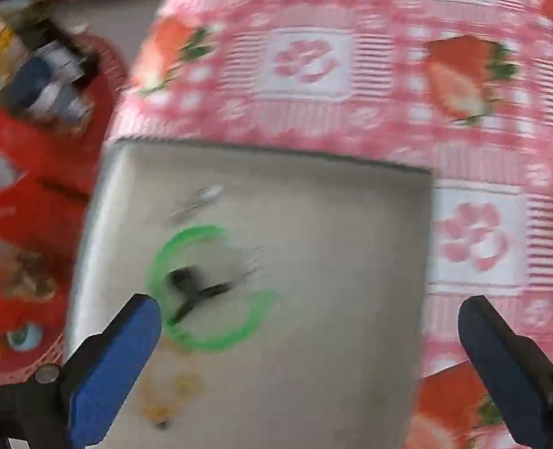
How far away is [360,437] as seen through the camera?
187mm

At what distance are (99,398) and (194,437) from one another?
164mm

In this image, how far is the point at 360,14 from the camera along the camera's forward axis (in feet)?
0.846

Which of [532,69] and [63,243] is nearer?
[532,69]

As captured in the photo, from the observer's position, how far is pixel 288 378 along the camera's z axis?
0.203 metres

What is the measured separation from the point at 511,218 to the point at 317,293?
13.6 cm

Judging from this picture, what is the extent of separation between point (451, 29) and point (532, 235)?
17.7cm

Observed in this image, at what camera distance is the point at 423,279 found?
0.594 ft

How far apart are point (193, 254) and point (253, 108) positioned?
0.373 feet

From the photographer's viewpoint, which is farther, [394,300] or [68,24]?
[68,24]

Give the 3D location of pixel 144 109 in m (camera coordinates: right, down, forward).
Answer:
(-0.108, -0.090, 0.266)

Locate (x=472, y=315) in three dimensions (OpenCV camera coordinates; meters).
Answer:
(0.056, 0.028, 0.092)

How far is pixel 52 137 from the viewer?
44.7 centimetres

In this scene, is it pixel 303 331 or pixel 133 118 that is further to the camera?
pixel 133 118

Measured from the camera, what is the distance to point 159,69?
0.893ft

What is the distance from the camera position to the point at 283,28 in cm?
26.9

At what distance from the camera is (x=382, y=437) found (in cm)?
18.4
